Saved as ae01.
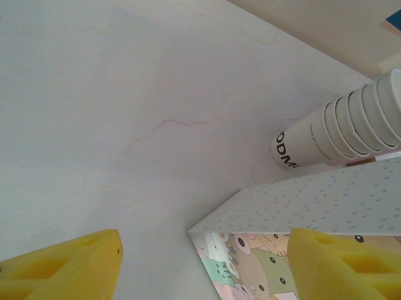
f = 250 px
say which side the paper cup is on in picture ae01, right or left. right
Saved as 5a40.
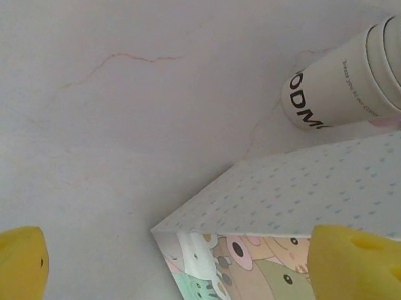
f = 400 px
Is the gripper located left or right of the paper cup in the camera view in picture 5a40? left
